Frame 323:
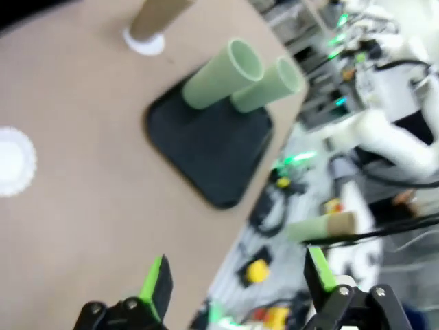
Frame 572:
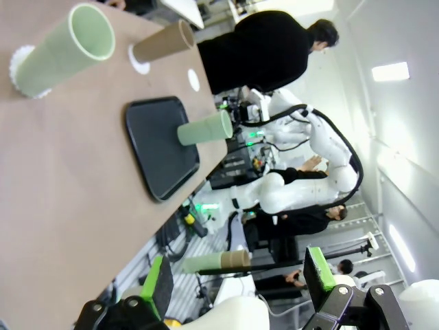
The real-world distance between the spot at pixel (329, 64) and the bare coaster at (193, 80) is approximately 451 cm.
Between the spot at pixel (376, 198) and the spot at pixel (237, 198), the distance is 383 cm.
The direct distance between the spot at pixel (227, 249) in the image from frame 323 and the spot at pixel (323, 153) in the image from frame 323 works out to 62 cm.
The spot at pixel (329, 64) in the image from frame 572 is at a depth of 445 cm.
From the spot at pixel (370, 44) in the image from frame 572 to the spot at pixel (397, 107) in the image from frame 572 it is 103 cm.
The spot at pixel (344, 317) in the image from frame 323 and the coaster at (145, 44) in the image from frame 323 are 54 cm apart.
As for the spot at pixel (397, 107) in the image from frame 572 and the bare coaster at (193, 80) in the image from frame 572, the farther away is the spot at pixel (397, 107) in the image from frame 572.
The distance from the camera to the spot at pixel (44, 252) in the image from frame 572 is 29 cm.
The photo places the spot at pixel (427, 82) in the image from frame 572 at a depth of 182 cm.
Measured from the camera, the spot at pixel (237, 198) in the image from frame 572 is 113 cm away.
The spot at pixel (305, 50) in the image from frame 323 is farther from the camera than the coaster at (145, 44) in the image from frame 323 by 176 cm.
